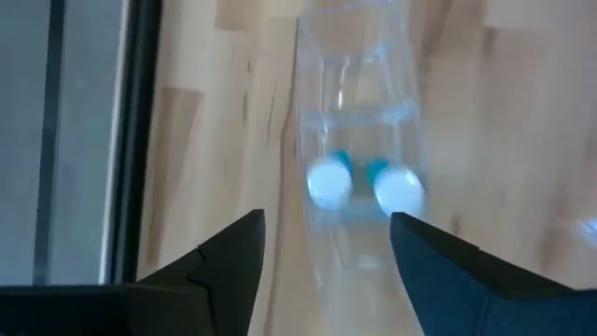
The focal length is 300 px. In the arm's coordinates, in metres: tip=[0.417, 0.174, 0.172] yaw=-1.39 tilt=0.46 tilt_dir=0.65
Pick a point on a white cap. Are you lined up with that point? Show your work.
White cap: at (328, 174)
Spot straight below the gripper: (354, 202)
Offset right in the image ~ -0.010 m
Offset up in the image ~ 0.022 m
Image right, in the arm's axes = (cos(yaw), sin(yaw)) = (cos(-1.39), sin(-1.39)) = (0.180, -0.984)
Image up, in the arm's axes = (-sin(yaw), cos(yaw)) = (0.984, 0.180)
Move = offset right * image right + offset up * image up = -0.010 * (0.180, -0.984) + 0.022 * (0.984, 0.180) = (0.020, 0.014) m
New position = tip + move = (0.417, 0.174) + (0.020, 0.014) = (0.437, 0.188) m
Length of the move = sqrt(0.020**2 + 0.014**2) = 0.024 m
Lined up (within 0.02 m)? 0.024 >= 0.02, so no
